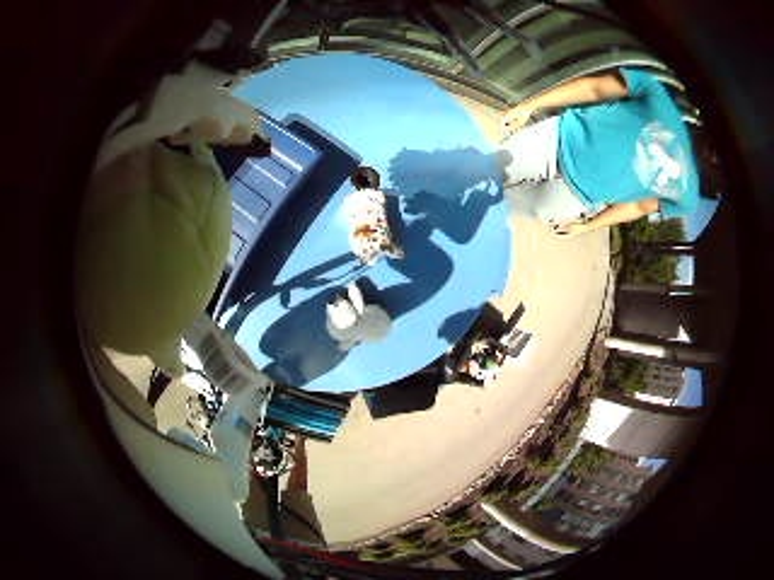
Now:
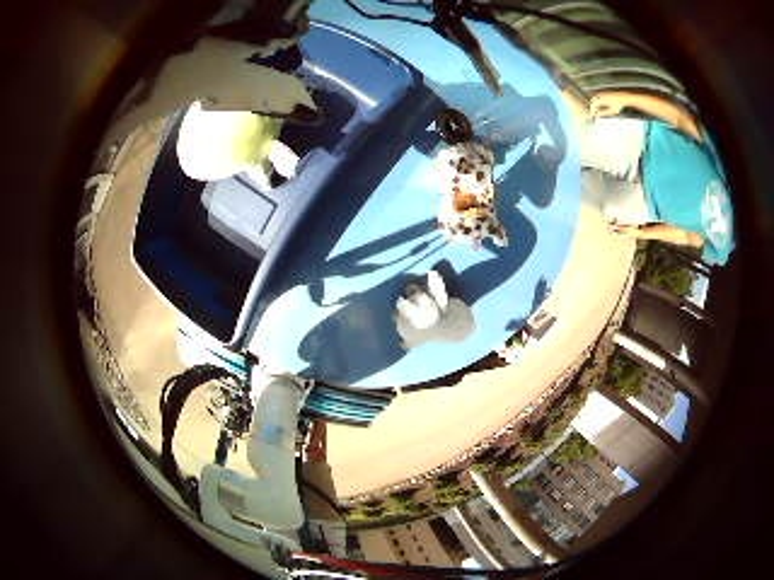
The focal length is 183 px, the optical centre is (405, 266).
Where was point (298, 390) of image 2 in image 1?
[260, 394]
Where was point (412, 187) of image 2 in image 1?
[333, 226]
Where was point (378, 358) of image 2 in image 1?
[322, 361]
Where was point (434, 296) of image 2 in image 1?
[352, 301]
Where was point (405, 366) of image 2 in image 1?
[346, 371]
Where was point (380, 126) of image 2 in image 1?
[310, 187]
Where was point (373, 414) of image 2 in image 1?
[334, 427]
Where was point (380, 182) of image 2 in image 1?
[310, 225]
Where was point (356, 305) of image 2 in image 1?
[294, 312]
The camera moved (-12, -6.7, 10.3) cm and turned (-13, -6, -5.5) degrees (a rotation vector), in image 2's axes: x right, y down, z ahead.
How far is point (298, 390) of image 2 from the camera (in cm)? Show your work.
Match in image 1: (260, 394)
Lens distortion: too large to triangulate
Estimated depth ~ 32.9 cm
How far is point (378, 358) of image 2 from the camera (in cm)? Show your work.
Match in image 1: (322, 361)
Lens distortion: too large to triangulate
Estimated depth ~ 34.0 cm
